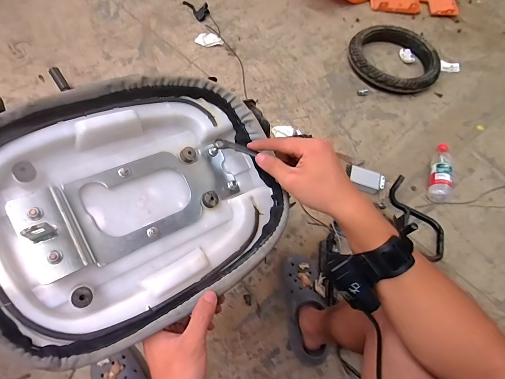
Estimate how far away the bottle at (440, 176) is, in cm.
100.9
